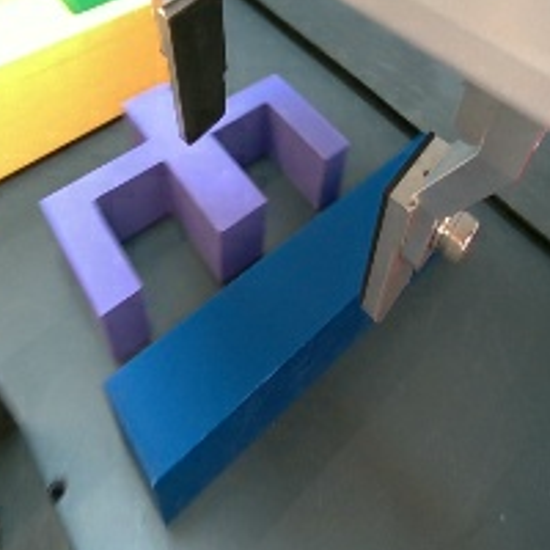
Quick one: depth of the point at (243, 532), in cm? About 17.2 cm from the camera.
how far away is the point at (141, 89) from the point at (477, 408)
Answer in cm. Best guess: 25.2 cm.
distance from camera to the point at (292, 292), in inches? 7.4 in, roughly.
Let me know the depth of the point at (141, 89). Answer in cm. About 29.2 cm from the camera.
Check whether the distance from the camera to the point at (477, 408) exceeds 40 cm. No.
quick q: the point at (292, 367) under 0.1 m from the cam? No.
